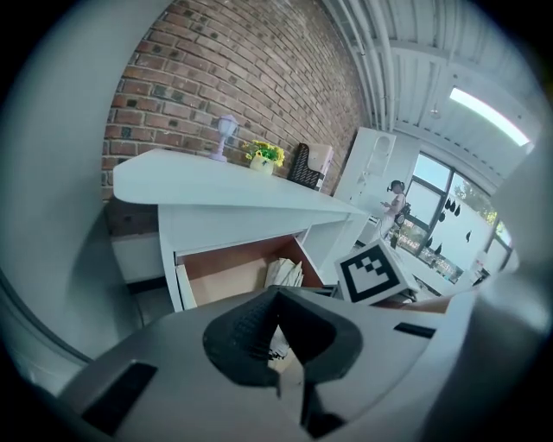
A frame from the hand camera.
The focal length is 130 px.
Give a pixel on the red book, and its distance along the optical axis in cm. no red book in view
